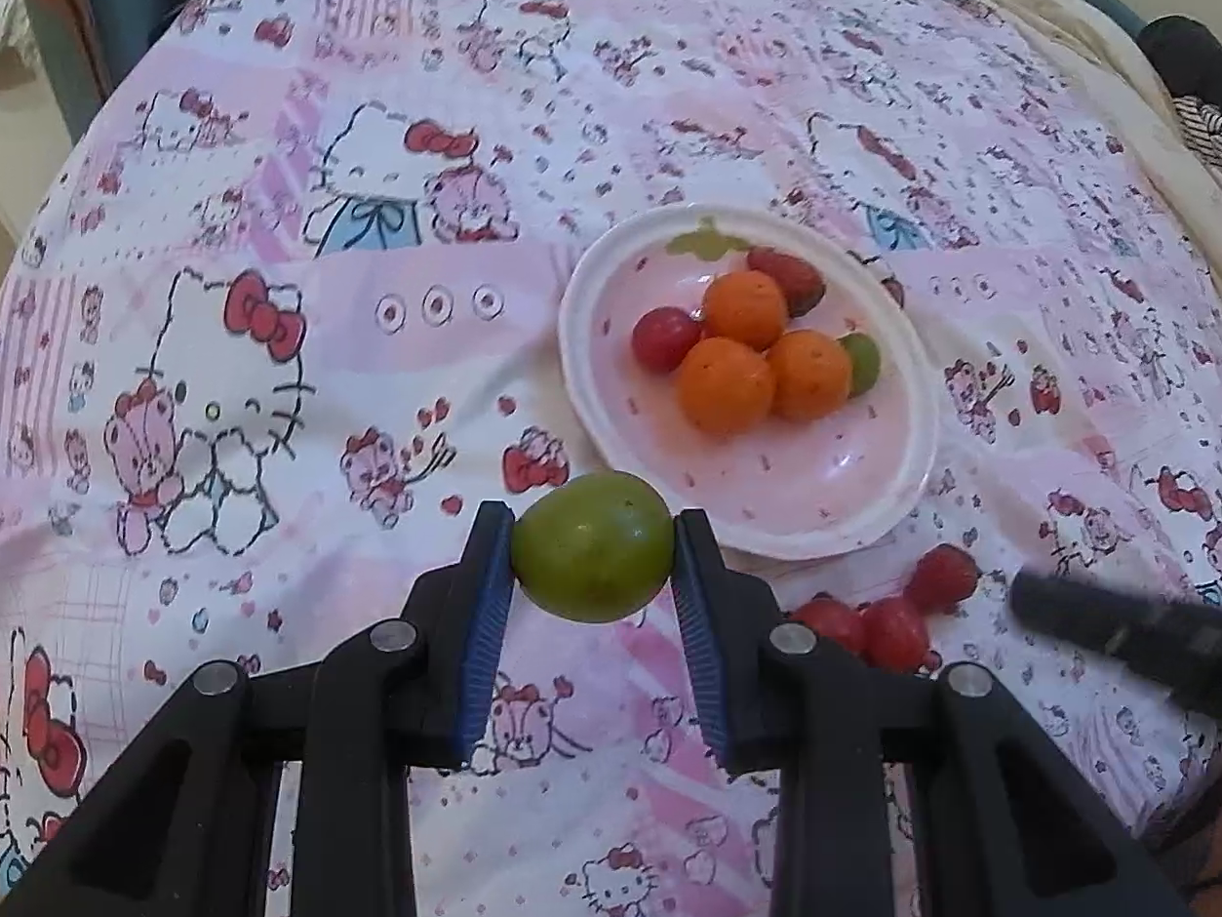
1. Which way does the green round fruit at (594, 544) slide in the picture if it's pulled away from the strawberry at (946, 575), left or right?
left
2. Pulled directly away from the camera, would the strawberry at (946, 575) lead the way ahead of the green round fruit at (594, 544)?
yes
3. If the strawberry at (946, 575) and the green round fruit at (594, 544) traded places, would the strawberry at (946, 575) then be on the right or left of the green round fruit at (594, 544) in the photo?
left
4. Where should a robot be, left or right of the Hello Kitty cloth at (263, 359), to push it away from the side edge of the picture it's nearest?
left
